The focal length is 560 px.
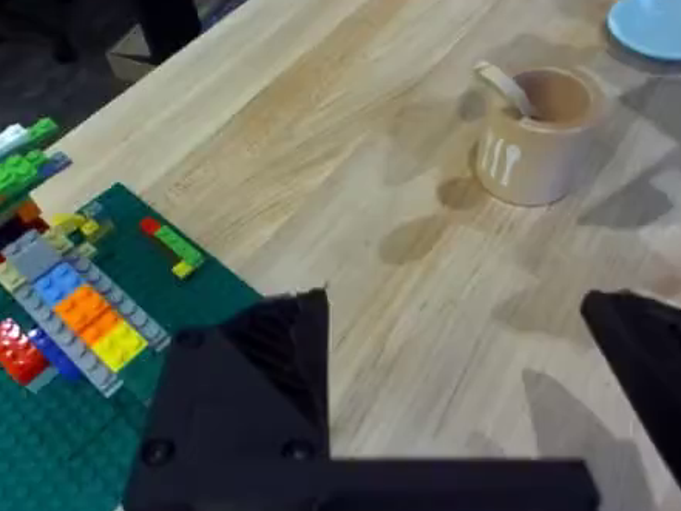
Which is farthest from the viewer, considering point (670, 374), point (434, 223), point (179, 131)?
point (179, 131)

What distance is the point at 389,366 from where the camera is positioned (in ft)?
0.910

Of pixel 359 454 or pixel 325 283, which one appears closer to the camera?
pixel 359 454

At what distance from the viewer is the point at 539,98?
1.061ft

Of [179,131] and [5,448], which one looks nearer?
[5,448]

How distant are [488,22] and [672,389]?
13.89 inches

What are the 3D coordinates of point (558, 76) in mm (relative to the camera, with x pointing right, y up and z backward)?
(120, 99, -314)

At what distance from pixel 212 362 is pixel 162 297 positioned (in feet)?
0.571

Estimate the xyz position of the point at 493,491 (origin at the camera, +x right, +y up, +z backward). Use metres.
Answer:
(0.027, -0.042, -0.100)

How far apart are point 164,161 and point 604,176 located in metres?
0.275

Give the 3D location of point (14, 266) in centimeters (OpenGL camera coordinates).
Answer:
(-13.2, -0.4, -22.5)

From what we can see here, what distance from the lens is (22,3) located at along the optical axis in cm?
213.0

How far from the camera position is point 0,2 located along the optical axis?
6.582 feet

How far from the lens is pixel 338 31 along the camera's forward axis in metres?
0.441

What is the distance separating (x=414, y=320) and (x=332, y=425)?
69 mm

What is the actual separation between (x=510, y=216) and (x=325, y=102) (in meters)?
0.153

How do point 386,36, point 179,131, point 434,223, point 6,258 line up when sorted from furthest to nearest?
point 386,36
point 179,131
point 434,223
point 6,258

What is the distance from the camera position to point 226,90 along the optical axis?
1.335 feet

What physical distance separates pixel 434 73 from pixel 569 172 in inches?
5.51

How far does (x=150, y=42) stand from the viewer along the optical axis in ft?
4.677

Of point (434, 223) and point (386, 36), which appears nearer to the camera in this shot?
point (434, 223)

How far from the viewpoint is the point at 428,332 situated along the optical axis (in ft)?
0.942

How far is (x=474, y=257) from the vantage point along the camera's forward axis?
312mm
